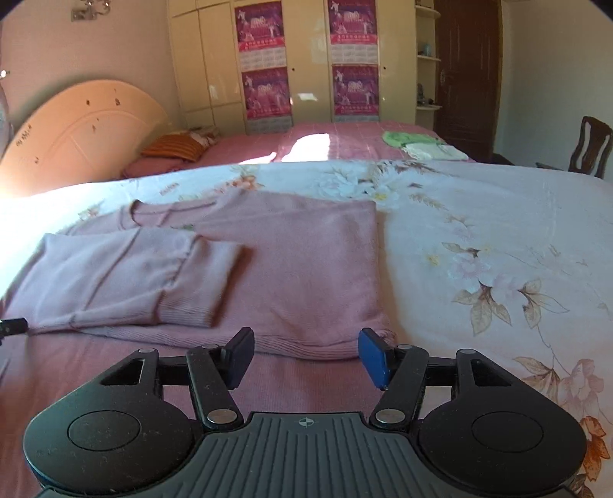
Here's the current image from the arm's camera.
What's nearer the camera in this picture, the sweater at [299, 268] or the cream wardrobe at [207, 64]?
the sweater
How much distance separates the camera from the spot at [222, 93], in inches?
80.6 in
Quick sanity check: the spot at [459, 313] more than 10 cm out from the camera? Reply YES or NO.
YES
